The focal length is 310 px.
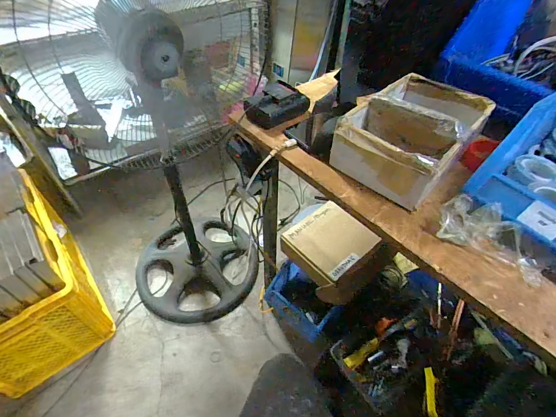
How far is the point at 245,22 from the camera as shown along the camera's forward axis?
1.411 meters

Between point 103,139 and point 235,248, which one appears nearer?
point 235,248

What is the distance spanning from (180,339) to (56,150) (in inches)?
39.39

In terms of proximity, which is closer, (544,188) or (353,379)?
(544,188)

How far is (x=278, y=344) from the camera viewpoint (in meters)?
1.093

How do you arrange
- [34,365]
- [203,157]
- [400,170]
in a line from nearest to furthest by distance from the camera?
[400,170] < [34,365] < [203,157]

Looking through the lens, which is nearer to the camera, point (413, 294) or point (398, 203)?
point (398, 203)

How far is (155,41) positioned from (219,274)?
889 millimetres

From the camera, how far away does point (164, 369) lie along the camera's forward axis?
1.020m

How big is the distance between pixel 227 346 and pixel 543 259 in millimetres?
979

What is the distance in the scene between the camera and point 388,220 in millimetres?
409

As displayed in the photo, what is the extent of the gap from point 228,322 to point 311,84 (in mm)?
873

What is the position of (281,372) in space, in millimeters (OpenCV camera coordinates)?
(7, 310, 581)

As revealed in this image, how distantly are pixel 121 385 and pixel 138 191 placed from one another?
876 mm

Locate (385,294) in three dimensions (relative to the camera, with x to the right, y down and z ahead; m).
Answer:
(0.304, 0.243, 0.869)

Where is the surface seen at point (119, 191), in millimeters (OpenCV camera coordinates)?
(-787, -82, 1527)

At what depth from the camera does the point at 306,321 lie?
0.907m

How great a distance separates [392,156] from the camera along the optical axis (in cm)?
38.6

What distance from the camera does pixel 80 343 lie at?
1.018m

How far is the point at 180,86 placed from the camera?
1.598m

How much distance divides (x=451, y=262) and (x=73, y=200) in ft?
5.115

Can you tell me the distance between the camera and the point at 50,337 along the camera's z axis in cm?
92.4

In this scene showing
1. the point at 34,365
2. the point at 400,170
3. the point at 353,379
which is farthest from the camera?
the point at 34,365
